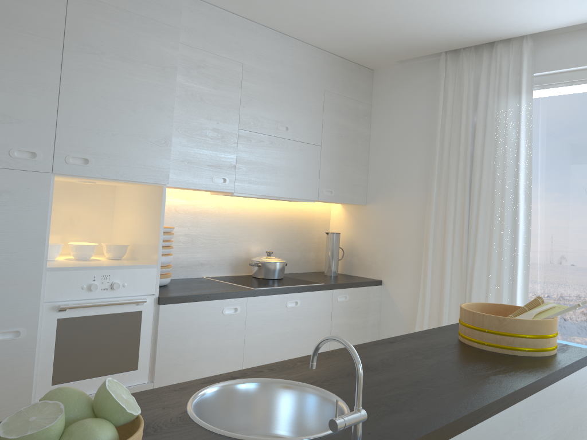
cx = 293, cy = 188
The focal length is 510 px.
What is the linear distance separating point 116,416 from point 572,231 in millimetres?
3177

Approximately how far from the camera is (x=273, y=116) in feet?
11.5

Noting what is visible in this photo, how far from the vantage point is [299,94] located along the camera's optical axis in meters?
3.70

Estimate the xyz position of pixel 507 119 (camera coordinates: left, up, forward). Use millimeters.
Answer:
(-1428, 457, 3384)

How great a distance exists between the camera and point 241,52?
3.31m

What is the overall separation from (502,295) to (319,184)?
148 centimetres

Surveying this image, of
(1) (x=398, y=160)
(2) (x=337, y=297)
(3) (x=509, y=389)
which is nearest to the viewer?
(3) (x=509, y=389)

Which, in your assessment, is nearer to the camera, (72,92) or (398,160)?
(72,92)

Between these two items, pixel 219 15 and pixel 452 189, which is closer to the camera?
pixel 219 15

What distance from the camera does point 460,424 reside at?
1.26 m

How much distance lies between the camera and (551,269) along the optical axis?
328cm

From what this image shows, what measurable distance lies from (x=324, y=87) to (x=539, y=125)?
1533 millimetres

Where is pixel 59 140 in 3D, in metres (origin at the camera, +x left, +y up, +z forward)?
(1.07, 0.22, 2.32)

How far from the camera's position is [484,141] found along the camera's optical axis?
348 cm

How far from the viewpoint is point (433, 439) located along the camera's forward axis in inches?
46.2

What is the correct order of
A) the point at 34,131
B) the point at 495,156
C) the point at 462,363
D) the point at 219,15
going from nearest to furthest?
the point at 462,363
the point at 34,131
the point at 219,15
the point at 495,156

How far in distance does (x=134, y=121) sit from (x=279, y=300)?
1472 millimetres

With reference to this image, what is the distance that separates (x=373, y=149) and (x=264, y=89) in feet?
4.03

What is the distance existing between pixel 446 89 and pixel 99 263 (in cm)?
267

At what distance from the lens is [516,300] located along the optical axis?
3.24 metres

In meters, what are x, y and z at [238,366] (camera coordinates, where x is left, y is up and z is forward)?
(0.33, -1.08, 3.06)

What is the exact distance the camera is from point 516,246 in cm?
328

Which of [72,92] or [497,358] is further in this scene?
[72,92]
